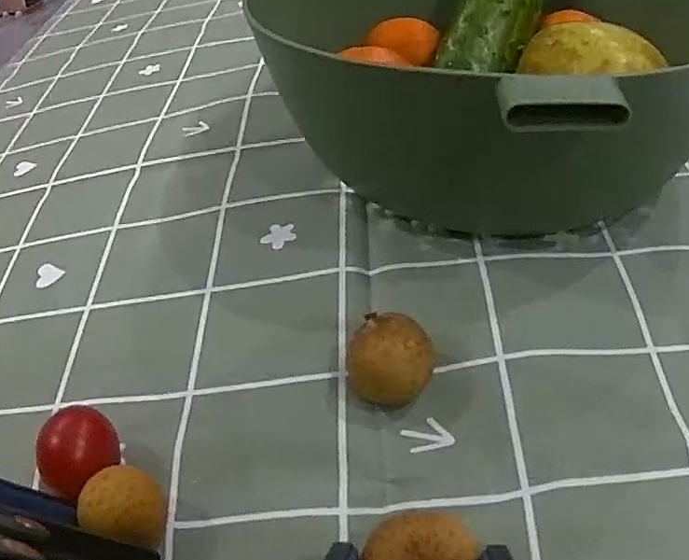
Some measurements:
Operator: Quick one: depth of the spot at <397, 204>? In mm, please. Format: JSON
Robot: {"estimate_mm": 241}
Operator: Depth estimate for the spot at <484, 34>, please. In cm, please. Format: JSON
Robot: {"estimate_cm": 27.4}
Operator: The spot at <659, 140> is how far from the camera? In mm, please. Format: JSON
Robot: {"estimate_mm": 197}
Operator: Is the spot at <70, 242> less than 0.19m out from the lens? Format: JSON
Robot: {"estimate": false}
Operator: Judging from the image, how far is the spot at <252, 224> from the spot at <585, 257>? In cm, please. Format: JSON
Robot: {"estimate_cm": 12.7}
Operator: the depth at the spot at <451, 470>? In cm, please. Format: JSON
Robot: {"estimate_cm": 18.3}
